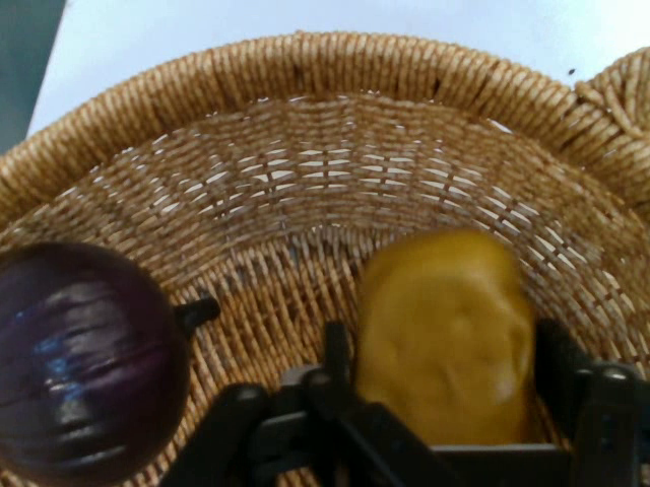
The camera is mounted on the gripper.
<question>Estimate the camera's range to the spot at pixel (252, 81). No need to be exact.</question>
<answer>It's about 188 millimeters away.</answer>
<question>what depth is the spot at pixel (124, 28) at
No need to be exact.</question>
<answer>300 millimeters.</answer>
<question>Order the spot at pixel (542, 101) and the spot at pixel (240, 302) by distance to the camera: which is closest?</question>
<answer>It looks like the spot at pixel (542, 101) is nearer.</answer>
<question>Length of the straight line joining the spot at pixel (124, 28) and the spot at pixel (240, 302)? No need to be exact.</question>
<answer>Approximately 155 millimeters.</answer>
